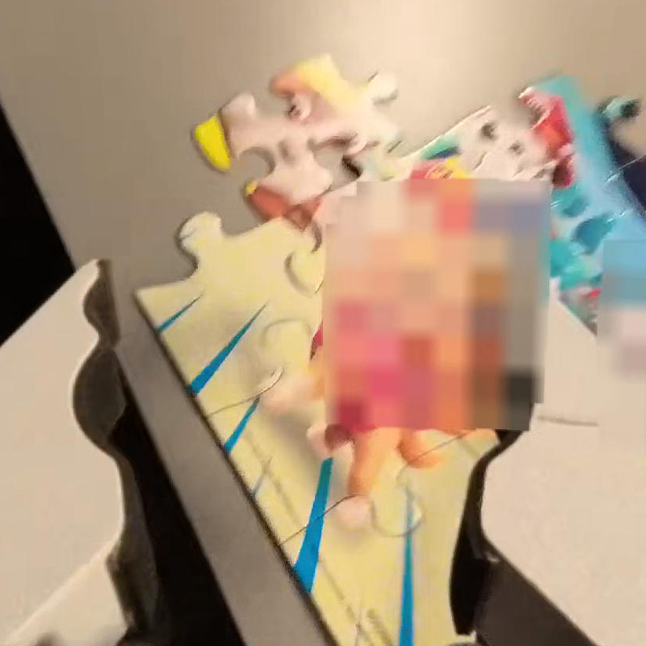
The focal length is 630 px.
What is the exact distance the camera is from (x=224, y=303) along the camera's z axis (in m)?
0.192

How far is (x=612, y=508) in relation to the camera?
7.7 centimetres

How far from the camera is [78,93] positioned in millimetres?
215

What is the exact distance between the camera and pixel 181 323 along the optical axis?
188 mm

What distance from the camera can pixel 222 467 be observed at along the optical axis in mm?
176

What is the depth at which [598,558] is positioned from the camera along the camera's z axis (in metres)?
0.071
